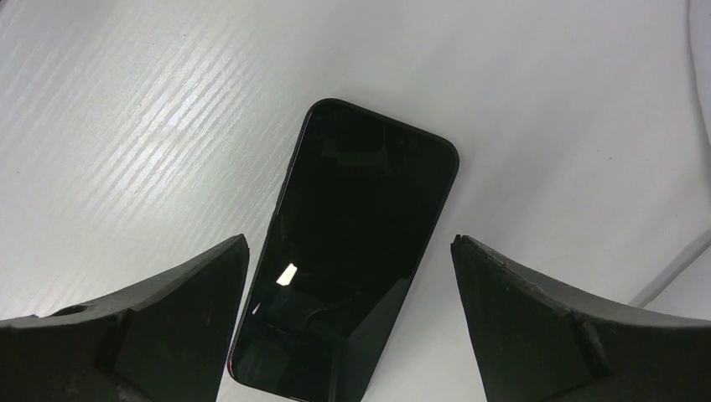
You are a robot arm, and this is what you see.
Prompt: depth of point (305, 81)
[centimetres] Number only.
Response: 16.0

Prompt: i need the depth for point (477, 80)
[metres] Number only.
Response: 0.163

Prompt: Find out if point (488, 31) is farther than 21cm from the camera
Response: No.

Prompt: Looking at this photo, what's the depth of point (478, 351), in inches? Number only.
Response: 4.8

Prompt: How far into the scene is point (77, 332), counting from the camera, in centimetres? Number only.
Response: 5.8

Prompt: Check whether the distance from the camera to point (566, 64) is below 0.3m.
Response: Yes.

